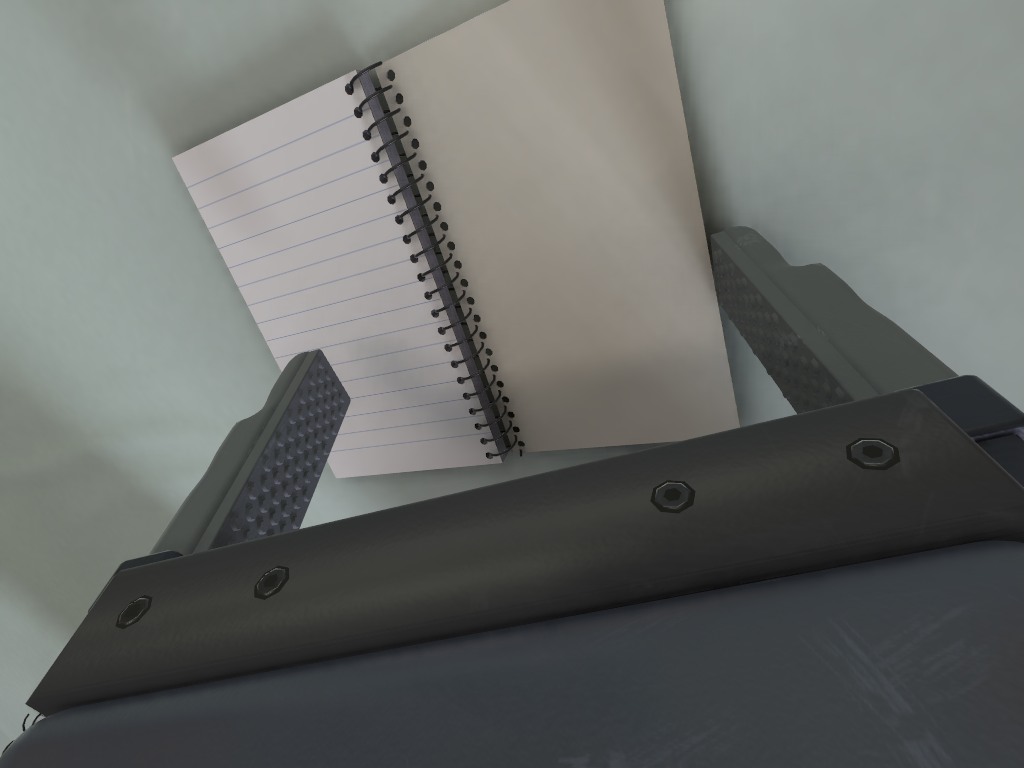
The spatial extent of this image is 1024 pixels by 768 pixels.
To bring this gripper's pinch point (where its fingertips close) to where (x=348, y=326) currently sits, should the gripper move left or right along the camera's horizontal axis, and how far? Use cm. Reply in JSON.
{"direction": "left", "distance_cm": 5.6}

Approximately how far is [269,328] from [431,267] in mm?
72

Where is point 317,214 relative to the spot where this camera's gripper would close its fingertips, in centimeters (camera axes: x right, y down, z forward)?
(-6.1, -3.6, 1.5)

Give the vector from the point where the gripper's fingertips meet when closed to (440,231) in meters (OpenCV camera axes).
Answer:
(-0.022, -0.030, 0.011)

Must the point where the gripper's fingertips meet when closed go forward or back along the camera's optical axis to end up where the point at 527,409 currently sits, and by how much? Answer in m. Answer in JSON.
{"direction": "forward", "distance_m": 0.030}

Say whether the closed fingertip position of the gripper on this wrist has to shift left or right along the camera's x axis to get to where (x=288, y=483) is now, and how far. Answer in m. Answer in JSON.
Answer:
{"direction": "left", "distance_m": 0.053}

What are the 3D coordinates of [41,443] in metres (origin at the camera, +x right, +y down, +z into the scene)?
(-0.246, 0.031, 0.286)

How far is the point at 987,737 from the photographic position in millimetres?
36

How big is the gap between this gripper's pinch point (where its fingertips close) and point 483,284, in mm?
22

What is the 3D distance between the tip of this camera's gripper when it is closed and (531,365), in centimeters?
2.5

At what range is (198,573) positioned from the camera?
7.5 cm

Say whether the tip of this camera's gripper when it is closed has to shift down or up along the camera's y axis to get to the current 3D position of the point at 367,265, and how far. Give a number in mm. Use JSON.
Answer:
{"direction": "up", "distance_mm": 21}

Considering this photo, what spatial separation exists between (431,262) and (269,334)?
0.07 m

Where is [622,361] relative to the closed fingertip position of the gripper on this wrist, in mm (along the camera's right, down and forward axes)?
(33, 10, 10)

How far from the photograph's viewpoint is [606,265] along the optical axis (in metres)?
0.15

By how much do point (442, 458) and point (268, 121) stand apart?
0.12 m

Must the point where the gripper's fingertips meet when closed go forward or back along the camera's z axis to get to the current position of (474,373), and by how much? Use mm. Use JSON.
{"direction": "forward", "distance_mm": 28}

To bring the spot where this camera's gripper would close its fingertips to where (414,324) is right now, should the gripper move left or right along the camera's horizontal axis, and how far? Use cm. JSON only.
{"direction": "left", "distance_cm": 3.2}

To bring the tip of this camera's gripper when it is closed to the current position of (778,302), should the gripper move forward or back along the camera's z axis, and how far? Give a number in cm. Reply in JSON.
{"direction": "back", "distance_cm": 4.8}

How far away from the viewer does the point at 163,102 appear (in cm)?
17.7
